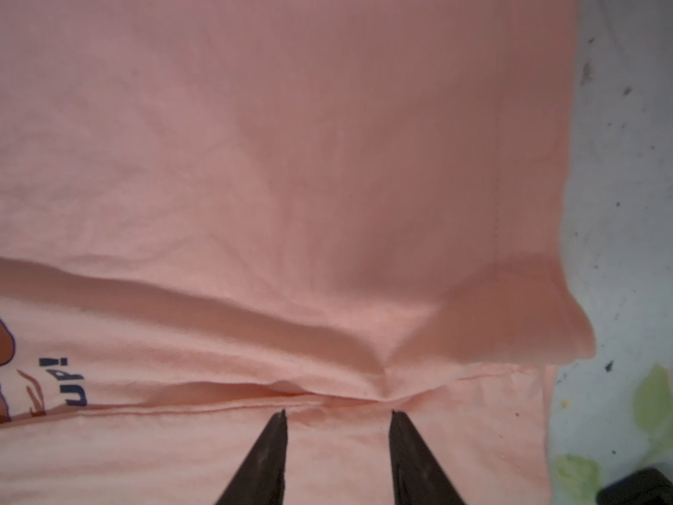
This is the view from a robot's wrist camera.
### What's the depth of the spot at pixel column 502, row 389 in this frame?
The depth is 13.7 centimeters.

### What depth would a depth sensor at the camera report for the spot at pixel column 225, row 437?
Its depth is about 14.9 centimeters.

### How far is the spot at pixel column 669, row 239 from me, looking through this camera?
I'd say 11.7 centimeters.

